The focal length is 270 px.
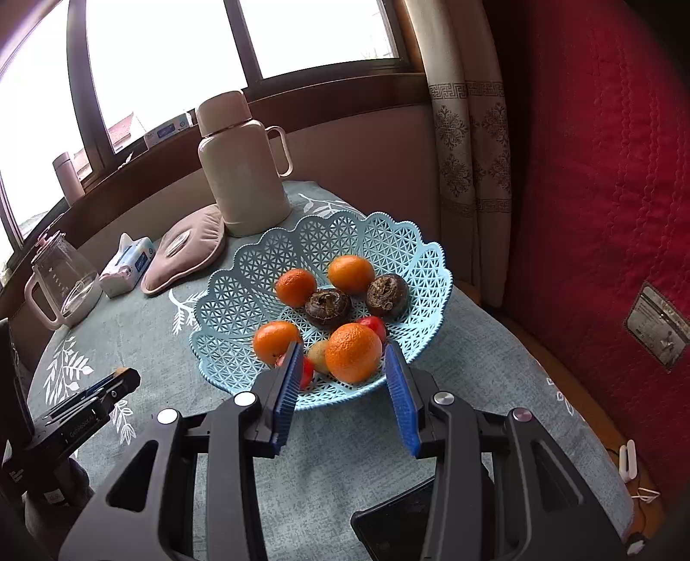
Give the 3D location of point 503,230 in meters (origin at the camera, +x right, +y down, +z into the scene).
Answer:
(0.573, -0.188, 0.806)

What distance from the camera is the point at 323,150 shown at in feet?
2.22

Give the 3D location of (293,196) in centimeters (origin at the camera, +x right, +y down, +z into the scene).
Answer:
(-9.7, -17.7, 51.0)

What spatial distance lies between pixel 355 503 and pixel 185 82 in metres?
0.95

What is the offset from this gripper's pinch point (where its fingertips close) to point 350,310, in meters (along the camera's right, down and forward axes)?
(0.006, -0.013, 0.099)

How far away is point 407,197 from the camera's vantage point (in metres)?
0.87

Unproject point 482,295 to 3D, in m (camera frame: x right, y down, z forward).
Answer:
(0.595, 0.050, 1.008)

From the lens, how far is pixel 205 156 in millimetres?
347

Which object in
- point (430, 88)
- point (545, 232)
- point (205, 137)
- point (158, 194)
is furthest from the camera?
point (545, 232)

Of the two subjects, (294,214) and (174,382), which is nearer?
(174,382)

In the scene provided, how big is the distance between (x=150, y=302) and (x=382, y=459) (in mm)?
387

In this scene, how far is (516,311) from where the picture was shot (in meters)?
0.94

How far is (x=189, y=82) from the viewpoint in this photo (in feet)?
1.69

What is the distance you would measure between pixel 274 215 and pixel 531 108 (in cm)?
86.6

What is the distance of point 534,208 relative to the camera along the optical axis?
0.70 metres

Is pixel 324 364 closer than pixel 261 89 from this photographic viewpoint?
Yes

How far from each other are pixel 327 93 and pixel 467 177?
1.639 ft

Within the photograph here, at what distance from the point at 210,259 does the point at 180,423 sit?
0.33m

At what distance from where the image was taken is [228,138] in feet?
1.09

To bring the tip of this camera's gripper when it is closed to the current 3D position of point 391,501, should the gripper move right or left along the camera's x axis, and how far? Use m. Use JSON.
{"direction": "right", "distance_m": 0.025}

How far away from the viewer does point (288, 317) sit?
257 millimetres

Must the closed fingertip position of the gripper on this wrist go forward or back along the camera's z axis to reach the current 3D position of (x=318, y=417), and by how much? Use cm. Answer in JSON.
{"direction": "forward", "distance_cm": 4.5}

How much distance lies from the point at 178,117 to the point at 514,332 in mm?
1356

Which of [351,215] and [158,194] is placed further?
[158,194]

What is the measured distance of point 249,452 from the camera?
6.2 centimetres

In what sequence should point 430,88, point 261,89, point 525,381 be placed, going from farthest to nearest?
point 430,88, point 261,89, point 525,381

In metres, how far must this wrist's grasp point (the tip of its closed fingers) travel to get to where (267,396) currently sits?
0.05
